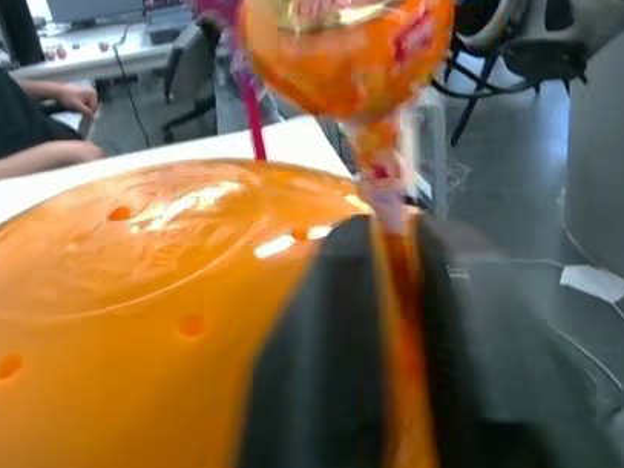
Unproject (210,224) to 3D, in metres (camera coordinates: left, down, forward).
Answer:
(0.022, -0.002, 0.137)

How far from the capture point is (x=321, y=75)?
88 mm

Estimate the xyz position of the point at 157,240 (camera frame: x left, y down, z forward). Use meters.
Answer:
(0.033, 0.001, 0.134)

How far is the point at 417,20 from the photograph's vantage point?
87 millimetres

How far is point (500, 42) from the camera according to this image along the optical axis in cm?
44.6

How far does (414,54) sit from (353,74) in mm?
10

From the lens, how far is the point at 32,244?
0.141 meters

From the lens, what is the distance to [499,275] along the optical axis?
0.260ft

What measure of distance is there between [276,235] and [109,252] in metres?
0.036

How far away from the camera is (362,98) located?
3.51 inches

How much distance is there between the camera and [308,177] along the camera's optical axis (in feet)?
0.500

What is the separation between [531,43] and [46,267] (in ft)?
1.301

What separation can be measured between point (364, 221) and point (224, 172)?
0.076 meters

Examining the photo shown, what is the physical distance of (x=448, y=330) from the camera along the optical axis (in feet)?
0.228

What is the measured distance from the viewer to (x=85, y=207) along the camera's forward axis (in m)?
0.153

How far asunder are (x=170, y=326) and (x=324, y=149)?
25.36 inches

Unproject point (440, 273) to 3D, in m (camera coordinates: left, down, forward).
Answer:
(-0.016, 0.005, 0.077)

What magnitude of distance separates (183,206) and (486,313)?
9.2 cm
